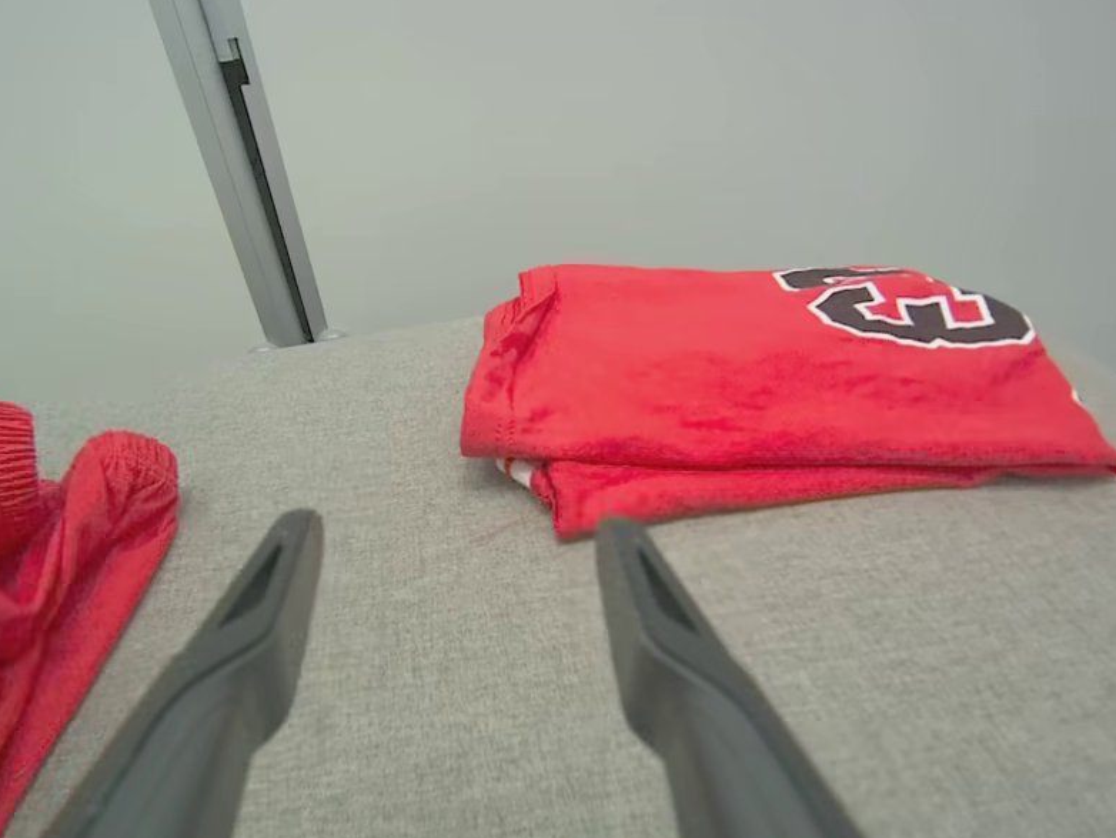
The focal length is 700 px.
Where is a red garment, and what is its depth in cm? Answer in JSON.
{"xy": [690, 391], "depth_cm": 24.8}
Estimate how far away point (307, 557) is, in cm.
9.7
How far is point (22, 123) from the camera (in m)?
0.560
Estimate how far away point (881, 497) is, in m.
0.228
